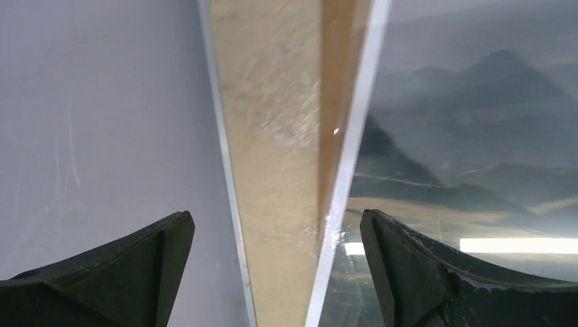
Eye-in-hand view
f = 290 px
The range from the camera to the brown backing board near <335, 102> is 0.246 metres.
Between the grey side wall near <102, 122> and the point at <167, 167>, the one more in the foreground is the grey side wall near <102, 122>.
Between the point at <443, 97> and the point at <251, 178>, the one lying at greater depth is the point at <251, 178>.
The distance from the camera to the point at <247, 197> exceeds that to the point at <117, 208> by 0.069 metres.
Between the point at <232, 275> and the point at <336, 68>, the more distant from the lens is the point at <232, 275>.
